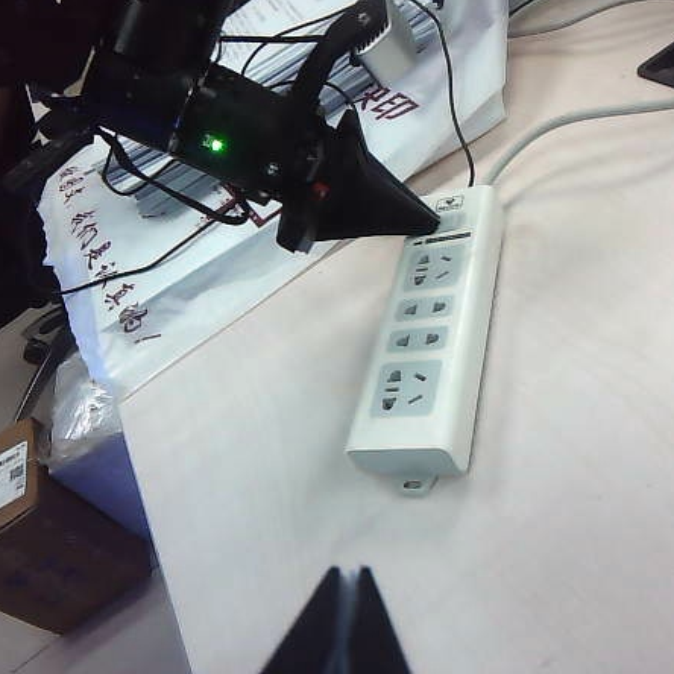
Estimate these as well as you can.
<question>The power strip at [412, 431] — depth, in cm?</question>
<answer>33.3 cm.</answer>
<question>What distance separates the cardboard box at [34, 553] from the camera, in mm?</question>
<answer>1164 mm.</answer>
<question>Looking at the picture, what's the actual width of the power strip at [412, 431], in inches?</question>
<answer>2.4 in.</answer>
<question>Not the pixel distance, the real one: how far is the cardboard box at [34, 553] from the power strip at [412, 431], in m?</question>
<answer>1.103 m.</answer>
